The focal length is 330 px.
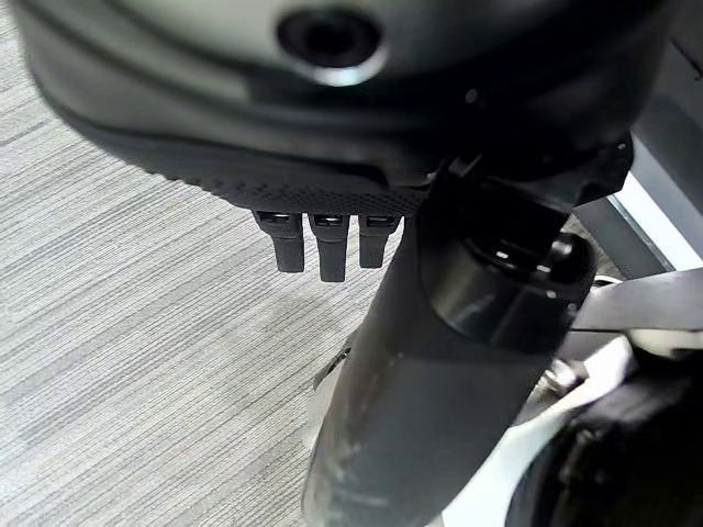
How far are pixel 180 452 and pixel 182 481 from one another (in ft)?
0.134

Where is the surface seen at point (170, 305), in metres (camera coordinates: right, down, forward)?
(-0.323, 0.049, 0.547)

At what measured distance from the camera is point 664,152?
537mm

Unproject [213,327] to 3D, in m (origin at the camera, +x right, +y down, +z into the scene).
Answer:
(-0.253, 0.085, 0.546)

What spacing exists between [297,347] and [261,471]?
0.191 metres

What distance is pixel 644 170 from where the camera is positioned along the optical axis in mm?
570

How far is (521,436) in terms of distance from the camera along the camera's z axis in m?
0.116

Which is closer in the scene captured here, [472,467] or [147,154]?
[147,154]

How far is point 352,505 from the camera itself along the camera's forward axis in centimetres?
12.1

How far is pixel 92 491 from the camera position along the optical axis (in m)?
0.488

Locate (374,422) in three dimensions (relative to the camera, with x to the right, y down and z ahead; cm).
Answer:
(0.2, 4.0, 9.1)

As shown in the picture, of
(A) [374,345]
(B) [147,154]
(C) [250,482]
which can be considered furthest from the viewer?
(C) [250,482]

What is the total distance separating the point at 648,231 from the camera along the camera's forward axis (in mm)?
561

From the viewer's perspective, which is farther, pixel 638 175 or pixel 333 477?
pixel 638 175

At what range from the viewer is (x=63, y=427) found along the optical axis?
0.501 m

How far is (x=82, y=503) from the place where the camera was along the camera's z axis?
485 mm

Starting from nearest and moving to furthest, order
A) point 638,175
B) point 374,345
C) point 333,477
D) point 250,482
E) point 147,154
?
point 147,154
point 374,345
point 333,477
point 250,482
point 638,175

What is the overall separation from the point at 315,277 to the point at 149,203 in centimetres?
31.5

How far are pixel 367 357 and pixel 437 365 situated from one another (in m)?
0.021

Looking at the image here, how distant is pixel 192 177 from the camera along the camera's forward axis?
65 mm

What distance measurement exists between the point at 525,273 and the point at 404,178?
0.102ft

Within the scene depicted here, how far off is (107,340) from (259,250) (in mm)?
275

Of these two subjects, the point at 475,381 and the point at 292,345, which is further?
the point at 292,345
